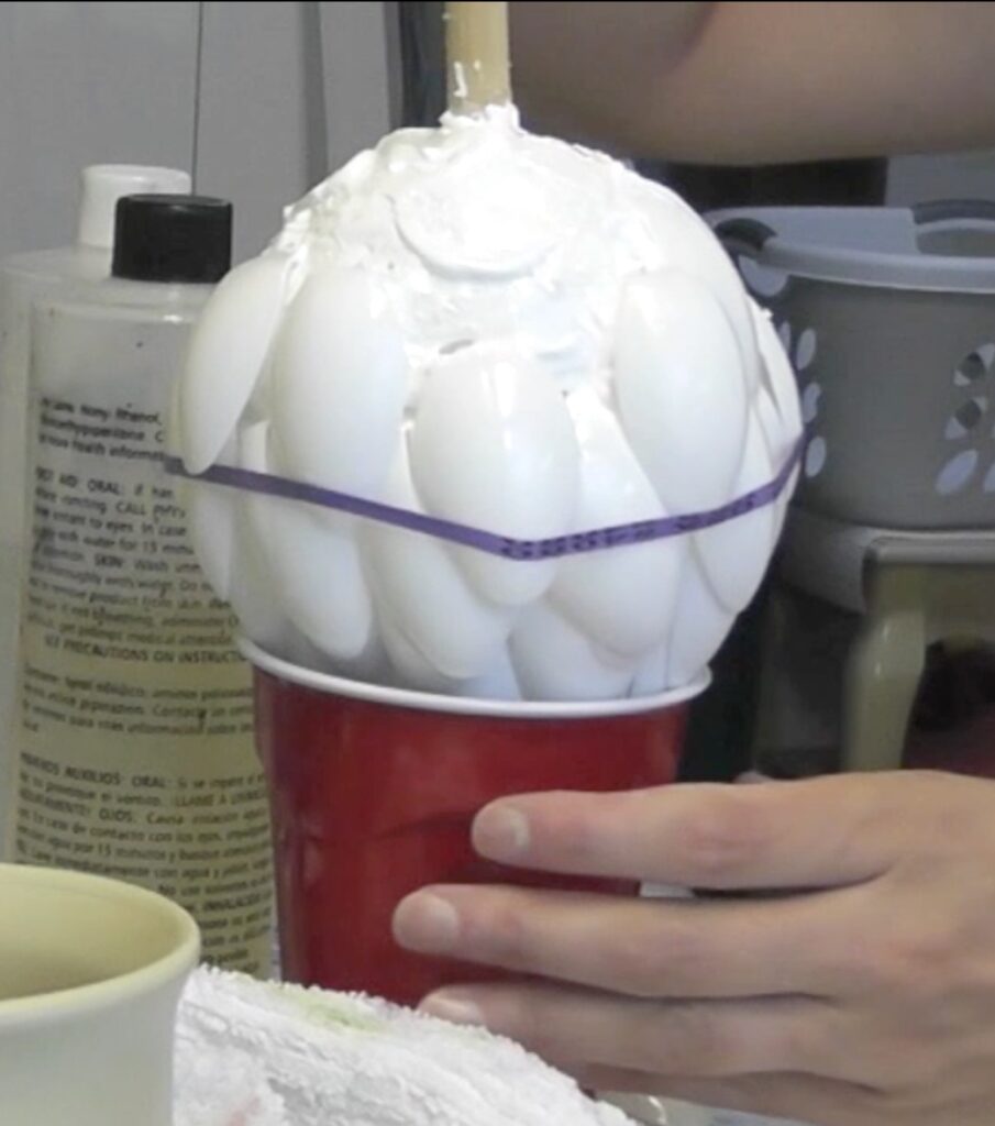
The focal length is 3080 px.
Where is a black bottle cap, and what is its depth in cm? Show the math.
Position in the image: (173, 239)
Edges: (113, 239), (231, 238)
Span in the image = sqrt((231 - 113)^2 + (239 - 238)^2) = 118 px
Actual span ≈ 2.8 cm
Distance from the camera = focal length * actual span / span in the image = 3080 * 2.8 / 118 = 73.1 cm
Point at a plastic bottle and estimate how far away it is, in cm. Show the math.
Position in the image: (132, 602)
Edges: (121, 201), (217, 962)
Span in the image = sqrt((217 - 121)^2 + (962 - 201)^2) = 767 px
Actual span ≈ 18.2 cm
Distance from the camera = focal length * actual span / span in the image = 3080 * 18.2 / 767 = 73.1 cm
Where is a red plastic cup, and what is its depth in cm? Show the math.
Position in the image: (420, 805)
Edges: (278, 862), (704, 684)
Span in the image = sqrt((704 - 278)^2 + (862 - 684)^2) = 462 px
Actual span ≈ 9.6 cm
Distance from the camera = focal length * actual span / span in the image = 3080 * 9.6 / 462 = 64.0 cm
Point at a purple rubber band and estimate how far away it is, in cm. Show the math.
Position in the image: (493, 540)
Edges: (169, 472), (767, 504)
Span in the image = sqrt((767 - 169)^2 + (504 - 472)^2) = 599 px
Actual span ≈ 11.9 cm
Distance from the camera = focal length * actual span / span in the image = 3080 * 11.9 / 599 = 61.2 cm
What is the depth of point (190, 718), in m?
0.732
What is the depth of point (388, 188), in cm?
63.1
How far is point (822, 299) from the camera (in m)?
0.978
